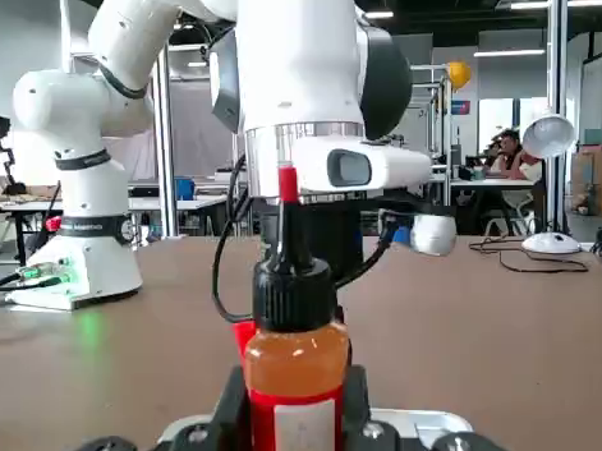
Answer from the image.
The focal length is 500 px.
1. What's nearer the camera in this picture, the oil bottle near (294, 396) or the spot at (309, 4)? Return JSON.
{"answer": "oil bottle near (294, 396)"}
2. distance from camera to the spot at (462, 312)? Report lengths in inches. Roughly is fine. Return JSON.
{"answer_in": 30}
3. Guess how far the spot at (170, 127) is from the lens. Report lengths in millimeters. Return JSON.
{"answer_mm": 1555}
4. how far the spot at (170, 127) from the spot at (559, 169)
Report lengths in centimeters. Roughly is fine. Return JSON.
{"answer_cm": 115}
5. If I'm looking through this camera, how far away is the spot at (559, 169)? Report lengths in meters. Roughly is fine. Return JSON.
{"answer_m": 1.31}
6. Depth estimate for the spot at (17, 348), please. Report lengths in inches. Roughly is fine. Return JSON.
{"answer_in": 27}
